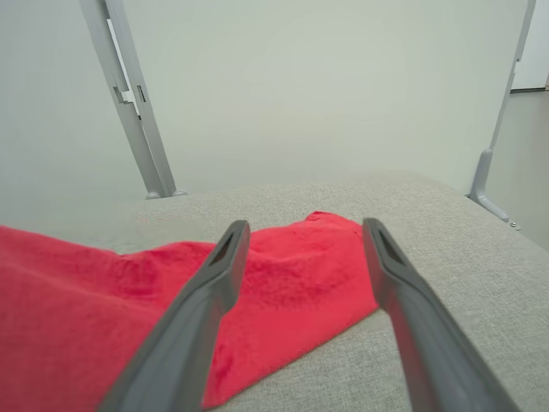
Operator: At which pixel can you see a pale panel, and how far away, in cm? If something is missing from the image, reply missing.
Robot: column 301, row 86, 67.9 cm
